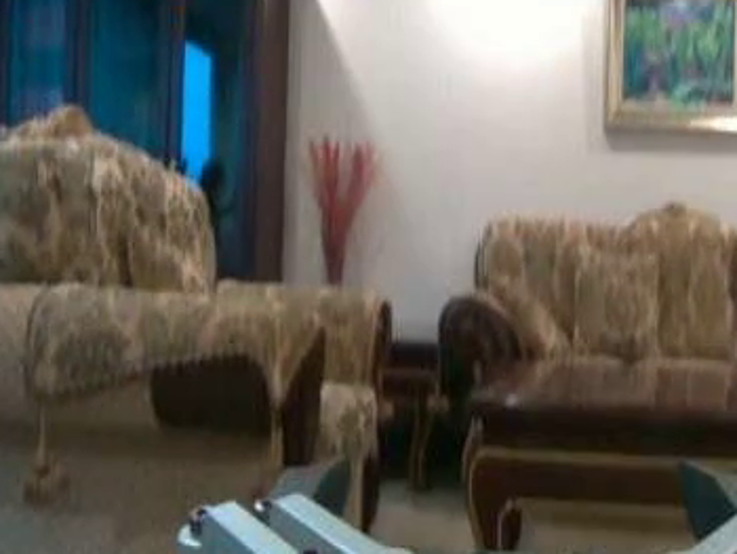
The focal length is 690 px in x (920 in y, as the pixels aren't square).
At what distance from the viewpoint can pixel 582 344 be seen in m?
3.082

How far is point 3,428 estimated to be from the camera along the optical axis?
1.751 metres

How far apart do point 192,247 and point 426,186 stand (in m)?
1.665

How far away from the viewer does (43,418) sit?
163.4 centimetres

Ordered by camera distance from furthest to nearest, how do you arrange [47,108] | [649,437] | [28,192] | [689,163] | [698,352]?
[47,108], [689,163], [698,352], [28,192], [649,437]

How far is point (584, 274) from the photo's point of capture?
314.4 cm

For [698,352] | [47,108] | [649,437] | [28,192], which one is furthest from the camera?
[47,108]

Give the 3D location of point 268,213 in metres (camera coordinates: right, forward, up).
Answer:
(-0.512, 3.787, 0.263)

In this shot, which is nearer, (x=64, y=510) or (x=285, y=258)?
(x=64, y=510)

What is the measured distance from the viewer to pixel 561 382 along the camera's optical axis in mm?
1949

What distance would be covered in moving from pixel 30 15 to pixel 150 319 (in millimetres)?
2933

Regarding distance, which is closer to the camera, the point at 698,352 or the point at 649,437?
the point at 649,437

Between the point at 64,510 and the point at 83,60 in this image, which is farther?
the point at 83,60

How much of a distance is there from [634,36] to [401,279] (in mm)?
1625

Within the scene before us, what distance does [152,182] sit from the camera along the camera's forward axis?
2264mm

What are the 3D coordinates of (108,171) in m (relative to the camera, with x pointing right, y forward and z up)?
(-0.716, 2.055, 0.228)

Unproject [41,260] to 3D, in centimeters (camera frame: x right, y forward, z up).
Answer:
(-76.4, 176.7, 3.4)

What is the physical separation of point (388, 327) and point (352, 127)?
1559 mm

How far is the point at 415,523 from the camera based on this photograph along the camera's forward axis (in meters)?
2.629

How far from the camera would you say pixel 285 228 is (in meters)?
3.963

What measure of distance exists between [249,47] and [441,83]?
1021 mm

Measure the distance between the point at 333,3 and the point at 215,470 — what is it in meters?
2.733

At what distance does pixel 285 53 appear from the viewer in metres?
3.893
